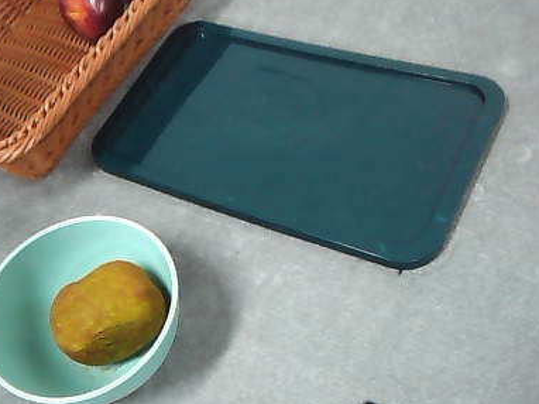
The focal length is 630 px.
1. Figure out the length of the plate. Use a full sentence.
The longest measurement of the plate is around 0.268 m.
2. What is the distance between the camera and the bowl? Use a full sentence.
Seen from the camera, the bowl lies at a depth of 0.375 m.
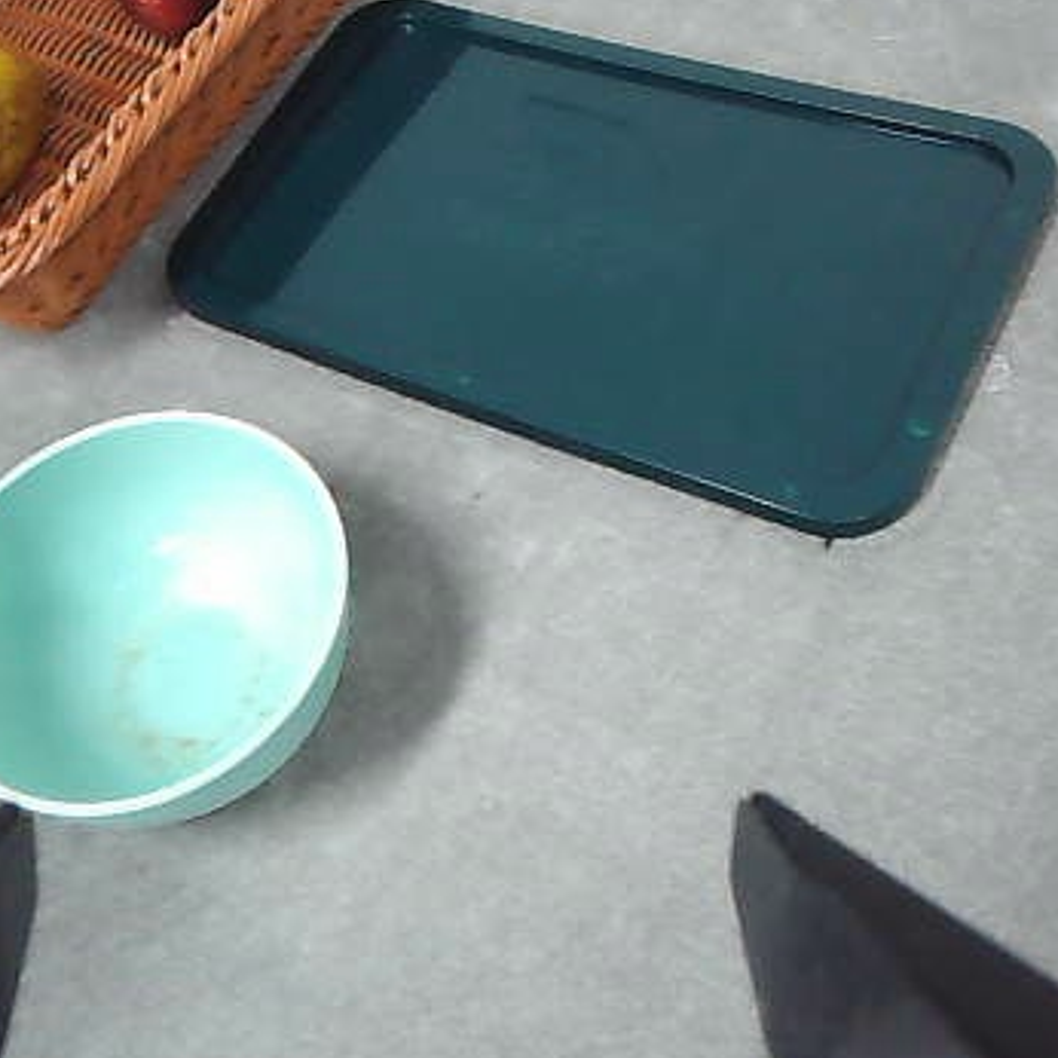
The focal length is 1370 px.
3. Figure out the length of the dark teal flat tray. Use a full sentence.
The longest measurement of the dark teal flat tray is around 0.269 m.
4. What is the distance between the camera and the dark teal flat tray? Use a full sentence.
Seen from the camera, the dark teal flat tray lies at a depth of 0.457 m.
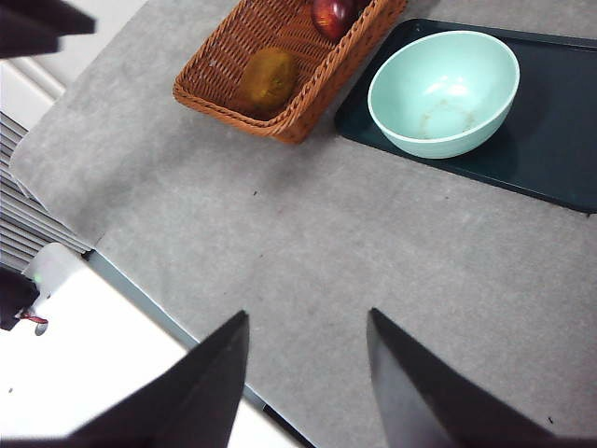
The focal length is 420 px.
5. What is the distance between the camera and the bowl? Use a full sentence.
Seen from the camera, the bowl lies at a depth of 0.402 m.
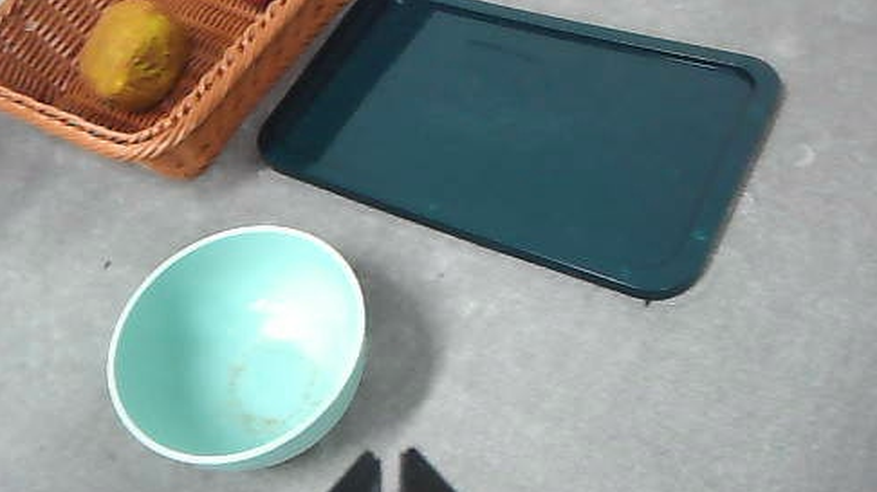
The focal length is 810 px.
6. What is the distance between the camera and the plate? Use a full sentence.
Seen from the camera, the plate lies at a depth of 0.456 m.
